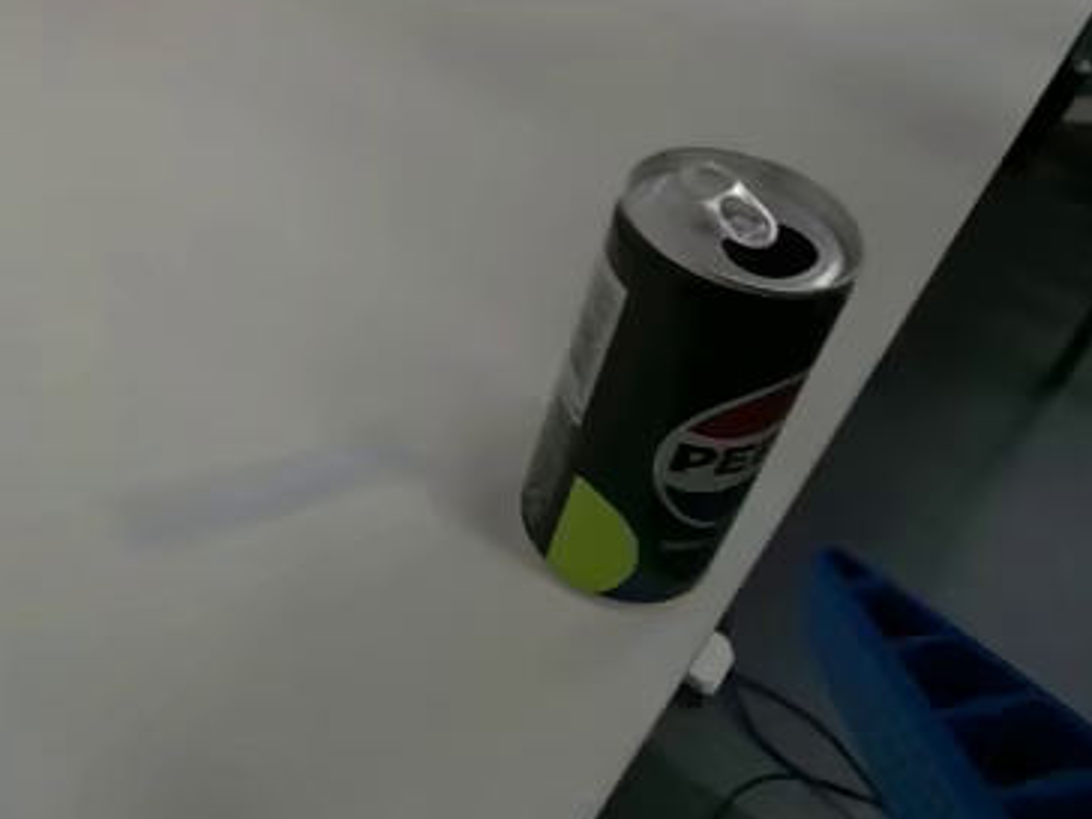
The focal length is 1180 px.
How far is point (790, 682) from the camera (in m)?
1.259
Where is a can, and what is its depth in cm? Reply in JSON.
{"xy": [706, 307], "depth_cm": 23.7}
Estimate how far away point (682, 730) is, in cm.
118.7
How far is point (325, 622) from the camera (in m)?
0.278
